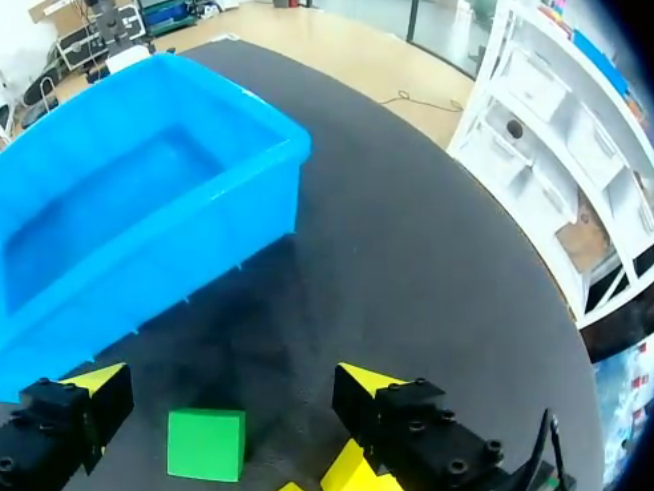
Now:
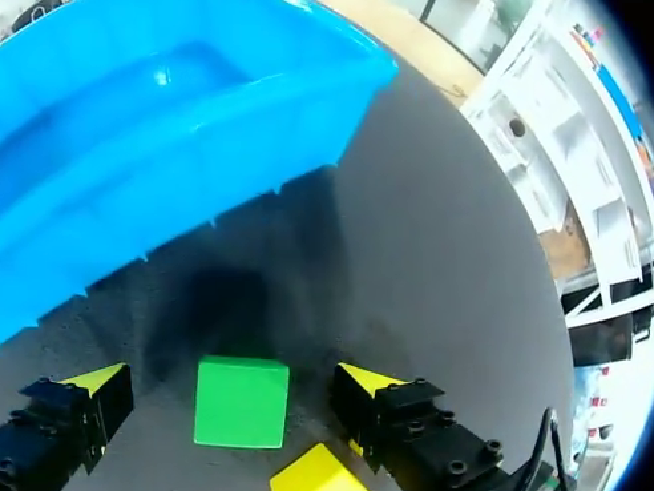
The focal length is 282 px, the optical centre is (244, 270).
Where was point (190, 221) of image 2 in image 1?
[169, 299]
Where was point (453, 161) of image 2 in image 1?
[420, 199]
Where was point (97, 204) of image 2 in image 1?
[87, 295]
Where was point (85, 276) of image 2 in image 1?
[91, 347]
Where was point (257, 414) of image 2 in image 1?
[216, 452]
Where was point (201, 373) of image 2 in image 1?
[171, 420]
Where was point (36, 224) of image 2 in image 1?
[44, 311]
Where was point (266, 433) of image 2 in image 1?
[225, 467]
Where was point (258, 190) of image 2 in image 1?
[222, 269]
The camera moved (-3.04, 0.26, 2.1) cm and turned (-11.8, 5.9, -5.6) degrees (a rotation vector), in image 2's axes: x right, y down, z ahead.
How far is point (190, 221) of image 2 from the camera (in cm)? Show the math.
Same point in image 1: (169, 299)
Lens distortion: small
Corrected for the turn = (169, 299) rotated by (11.8, -5.9, 5.6) degrees = (137, 232)
Shift in x = 137 − 190 = -53 px
Pixels from centre = 137 − 244 = -107 px
Depth = (focal length × move right − pixels from centre × move ahead) ÷ shift = (282 × (-3.04) − (-107) × 2.1) ÷ (-53) = (-857.28 − (-224.7)) ÷ (-53) = -632.58 ÷ (-53) = 11.9 cm
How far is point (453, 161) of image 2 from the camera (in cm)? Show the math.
Same point in image 1: (420, 199)
Lens distortion: too large to triangulate
Depth by eye ≈ 13.7 cm
